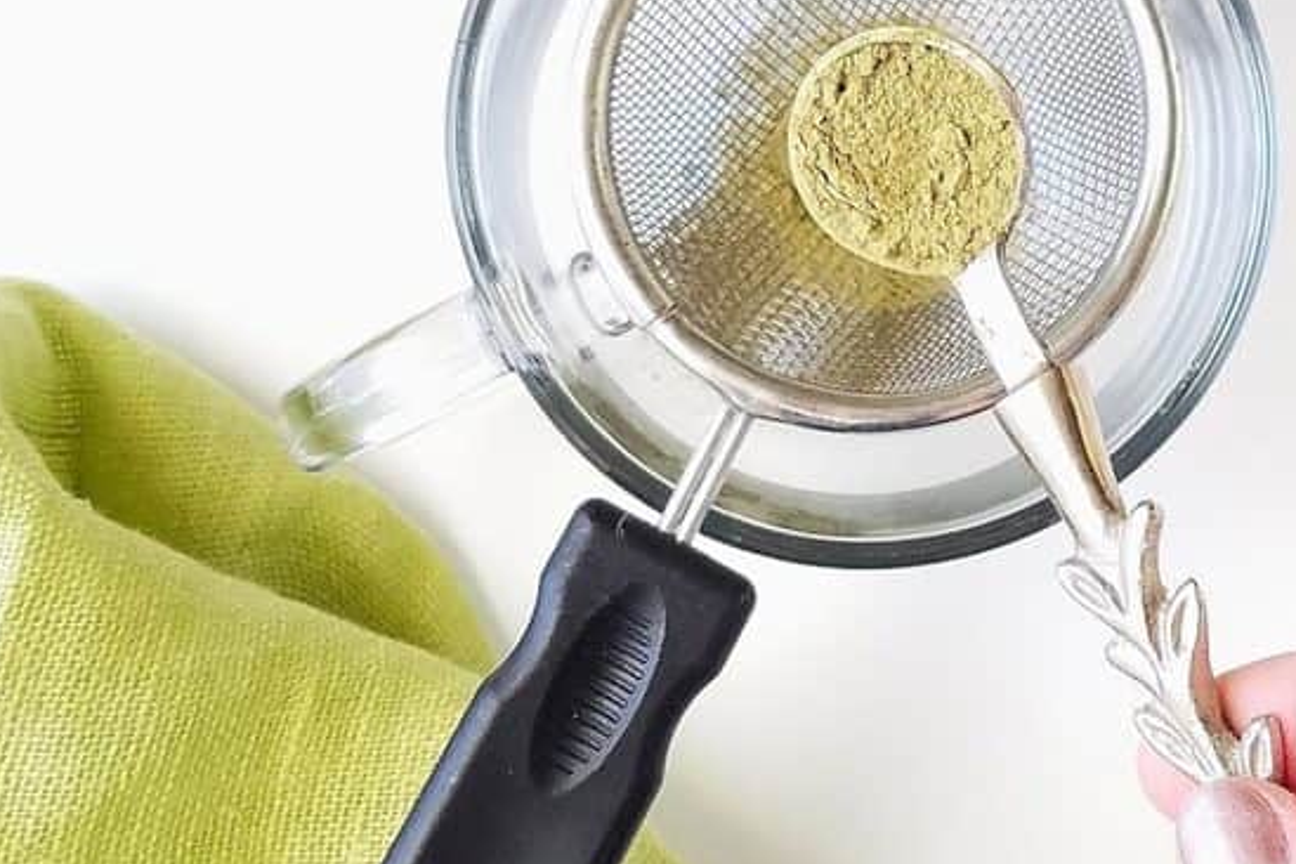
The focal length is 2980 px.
- Is the fine mesh sieve or is the metal measuring spoon at (1070, 463) the farther one from the camera?
- The fine mesh sieve.
